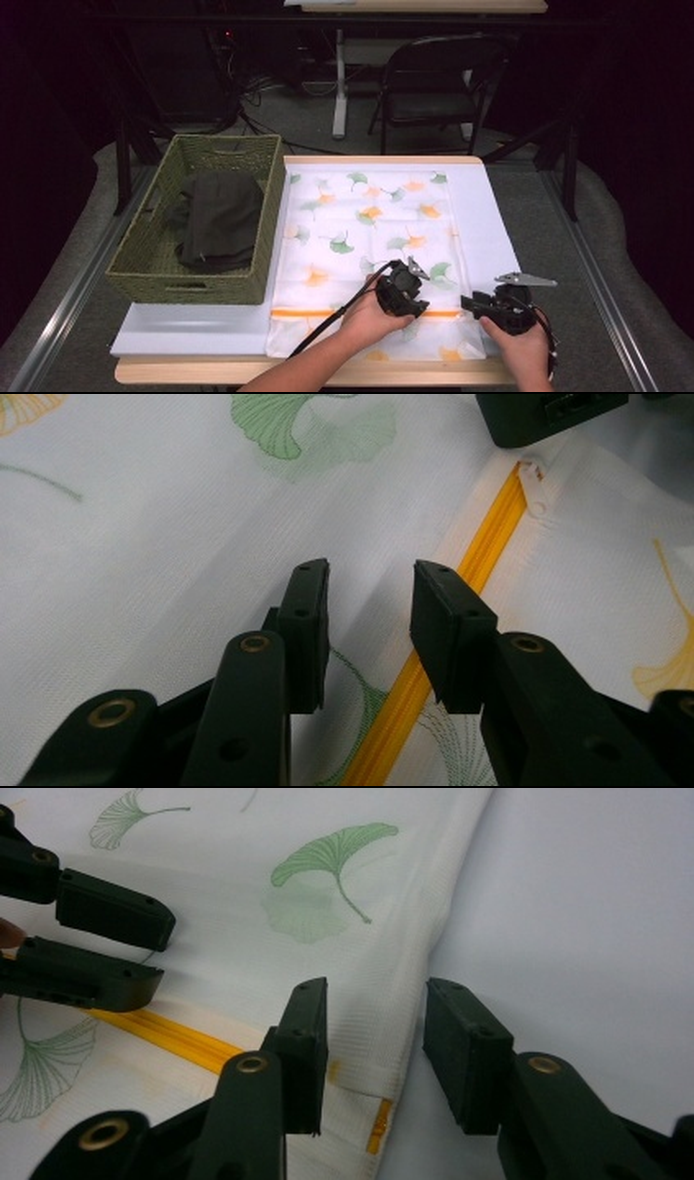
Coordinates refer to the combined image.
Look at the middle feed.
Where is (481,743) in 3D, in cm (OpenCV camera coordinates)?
(3.9, 4.5, 10.2)

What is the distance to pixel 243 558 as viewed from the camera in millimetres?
111

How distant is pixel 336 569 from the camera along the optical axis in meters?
0.113

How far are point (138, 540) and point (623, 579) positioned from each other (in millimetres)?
165

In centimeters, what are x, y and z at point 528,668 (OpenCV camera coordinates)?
(3.3, 1.4, 6.4)

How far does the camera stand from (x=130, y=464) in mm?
116

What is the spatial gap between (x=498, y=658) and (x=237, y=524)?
86mm

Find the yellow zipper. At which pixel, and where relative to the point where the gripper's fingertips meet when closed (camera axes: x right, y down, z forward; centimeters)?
(484,541), offset (4.3, -1.2, 1.6)

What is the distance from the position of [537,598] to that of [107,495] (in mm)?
145

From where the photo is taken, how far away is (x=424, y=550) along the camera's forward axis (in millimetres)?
119

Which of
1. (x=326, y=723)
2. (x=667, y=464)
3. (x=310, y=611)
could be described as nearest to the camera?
(x=310, y=611)

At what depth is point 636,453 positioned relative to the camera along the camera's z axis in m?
0.145

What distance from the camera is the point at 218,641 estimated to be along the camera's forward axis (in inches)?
3.98

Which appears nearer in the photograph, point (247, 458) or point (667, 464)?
point (247, 458)

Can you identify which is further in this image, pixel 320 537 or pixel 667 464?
pixel 667 464

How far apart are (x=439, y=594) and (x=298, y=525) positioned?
0.056 meters

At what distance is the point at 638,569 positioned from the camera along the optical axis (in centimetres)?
12.8

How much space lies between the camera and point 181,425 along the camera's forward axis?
12.3 centimetres
